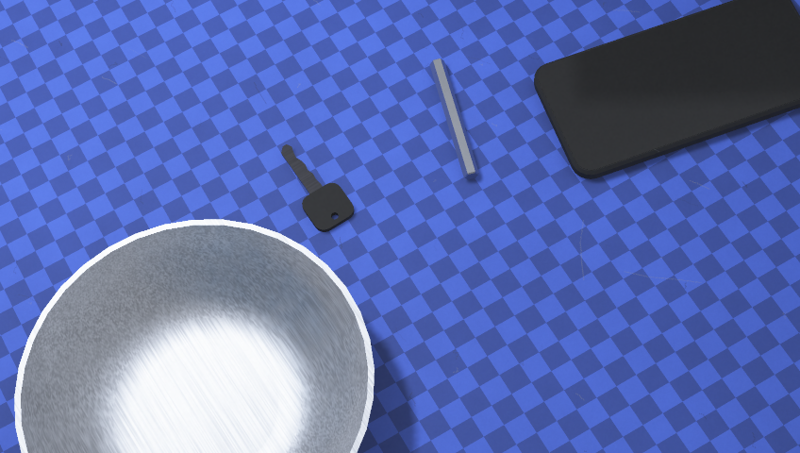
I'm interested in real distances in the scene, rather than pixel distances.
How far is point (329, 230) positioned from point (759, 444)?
24.4cm

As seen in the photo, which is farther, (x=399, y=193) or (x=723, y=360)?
(x=399, y=193)

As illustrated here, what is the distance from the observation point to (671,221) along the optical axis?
75.5 cm

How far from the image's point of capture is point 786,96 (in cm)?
77.3

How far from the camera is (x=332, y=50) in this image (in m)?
0.813

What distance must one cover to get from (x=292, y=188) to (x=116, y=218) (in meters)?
0.096

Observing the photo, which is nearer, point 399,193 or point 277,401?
point 277,401

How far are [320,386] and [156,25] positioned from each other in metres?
0.245

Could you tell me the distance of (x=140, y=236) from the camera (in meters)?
0.726

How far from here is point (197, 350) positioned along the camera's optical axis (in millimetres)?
736

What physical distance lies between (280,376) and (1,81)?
24.5 cm

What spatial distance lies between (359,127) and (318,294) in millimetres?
114

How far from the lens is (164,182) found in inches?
30.85

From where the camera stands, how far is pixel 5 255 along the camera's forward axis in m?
0.771

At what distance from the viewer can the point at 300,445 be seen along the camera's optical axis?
0.707 metres

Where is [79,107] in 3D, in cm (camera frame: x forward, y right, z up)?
(80.7, -17.9, 6.7)

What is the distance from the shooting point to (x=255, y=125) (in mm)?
795

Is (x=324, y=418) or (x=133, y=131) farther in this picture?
(x=133, y=131)

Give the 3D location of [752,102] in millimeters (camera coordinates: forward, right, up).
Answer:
(773, 188, 66)

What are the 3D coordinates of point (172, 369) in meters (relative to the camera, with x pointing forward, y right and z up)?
(0.732, -0.115, -0.072)

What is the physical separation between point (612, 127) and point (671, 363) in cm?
13.3
